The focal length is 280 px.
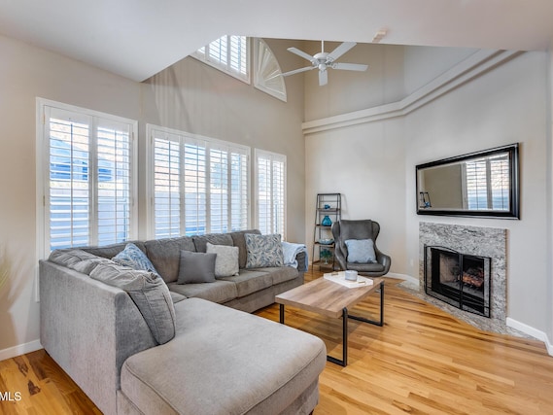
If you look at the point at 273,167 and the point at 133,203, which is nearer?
the point at 133,203

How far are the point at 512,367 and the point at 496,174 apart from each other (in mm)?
2013

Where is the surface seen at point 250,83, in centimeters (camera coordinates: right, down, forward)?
(-48, -221, 490)

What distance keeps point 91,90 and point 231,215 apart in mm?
2472

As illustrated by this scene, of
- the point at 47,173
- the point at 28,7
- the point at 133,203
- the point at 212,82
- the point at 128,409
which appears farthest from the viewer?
the point at 212,82

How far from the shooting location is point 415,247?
4.74 m

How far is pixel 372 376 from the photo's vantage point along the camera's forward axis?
2.21 metres

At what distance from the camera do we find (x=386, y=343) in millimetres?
2742

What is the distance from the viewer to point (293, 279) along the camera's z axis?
388 centimetres

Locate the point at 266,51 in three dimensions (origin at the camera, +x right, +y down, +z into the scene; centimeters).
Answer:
(-20, -301, 536)

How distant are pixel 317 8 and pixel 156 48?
1540mm

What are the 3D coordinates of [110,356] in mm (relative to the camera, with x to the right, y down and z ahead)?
(-913, 814, 1477)

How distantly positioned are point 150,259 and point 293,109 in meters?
4.47

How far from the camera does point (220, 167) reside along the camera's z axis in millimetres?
4328

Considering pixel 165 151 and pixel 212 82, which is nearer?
pixel 165 151

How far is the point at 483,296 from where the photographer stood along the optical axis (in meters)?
3.42

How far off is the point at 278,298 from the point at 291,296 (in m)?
0.12

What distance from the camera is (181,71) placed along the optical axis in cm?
375

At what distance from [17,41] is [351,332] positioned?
4.27 meters

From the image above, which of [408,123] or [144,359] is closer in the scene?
[144,359]

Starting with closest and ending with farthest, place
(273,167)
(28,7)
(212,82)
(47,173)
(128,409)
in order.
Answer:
1. (128,409)
2. (28,7)
3. (47,173)
4. (212,82)
5. (273,167)

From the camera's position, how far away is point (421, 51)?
15.2 feet

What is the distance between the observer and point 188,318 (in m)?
1.94
